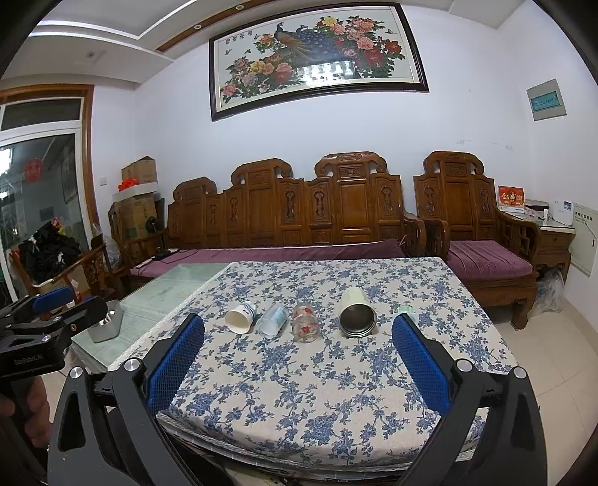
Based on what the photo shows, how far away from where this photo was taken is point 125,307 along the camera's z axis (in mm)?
742

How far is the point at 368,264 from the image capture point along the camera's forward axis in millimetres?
913

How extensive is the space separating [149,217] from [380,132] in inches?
85.00

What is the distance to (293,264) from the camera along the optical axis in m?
1.019

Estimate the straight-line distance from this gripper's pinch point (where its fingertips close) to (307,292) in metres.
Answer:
0.637

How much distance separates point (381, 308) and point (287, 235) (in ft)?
3.900

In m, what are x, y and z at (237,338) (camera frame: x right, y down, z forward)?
(-0.156, 0.223, 0.550)

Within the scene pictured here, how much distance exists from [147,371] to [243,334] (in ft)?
1.759

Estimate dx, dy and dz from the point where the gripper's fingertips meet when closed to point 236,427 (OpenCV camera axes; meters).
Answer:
(-0.105, 0.261, 0.168)

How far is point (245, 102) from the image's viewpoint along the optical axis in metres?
1.598

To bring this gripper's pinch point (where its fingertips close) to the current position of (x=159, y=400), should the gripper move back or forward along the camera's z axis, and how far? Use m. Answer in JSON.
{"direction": "back", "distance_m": 0.067}

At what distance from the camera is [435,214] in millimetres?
1416

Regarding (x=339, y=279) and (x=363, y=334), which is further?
(x=339, y=279)

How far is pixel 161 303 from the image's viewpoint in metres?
0.771

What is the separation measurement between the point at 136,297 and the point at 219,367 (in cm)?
67.2

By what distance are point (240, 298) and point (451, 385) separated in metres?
0.751

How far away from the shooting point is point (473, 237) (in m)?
1.322

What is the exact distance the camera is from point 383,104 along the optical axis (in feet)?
4.450

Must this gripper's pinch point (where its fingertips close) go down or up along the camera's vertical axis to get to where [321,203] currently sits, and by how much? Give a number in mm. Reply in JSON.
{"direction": "up", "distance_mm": 390}

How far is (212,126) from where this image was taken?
1736mm

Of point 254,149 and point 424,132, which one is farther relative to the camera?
point 254,149

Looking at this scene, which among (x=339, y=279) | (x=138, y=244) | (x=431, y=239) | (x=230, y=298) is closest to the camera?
(x=230, y=298)

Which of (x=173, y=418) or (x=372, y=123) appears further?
(x=372, y=123)

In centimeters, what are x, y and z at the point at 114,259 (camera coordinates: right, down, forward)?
(-160.8, 6.3, 155.5)

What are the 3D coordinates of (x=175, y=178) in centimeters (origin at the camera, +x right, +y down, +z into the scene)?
(-122.1, -74.0, 199.2)

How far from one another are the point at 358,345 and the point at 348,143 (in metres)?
1.465

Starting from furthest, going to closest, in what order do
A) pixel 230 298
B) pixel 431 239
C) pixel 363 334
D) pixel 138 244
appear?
pixel 138 244, pixel 431 239, pixel 230 298, pixel 363 334
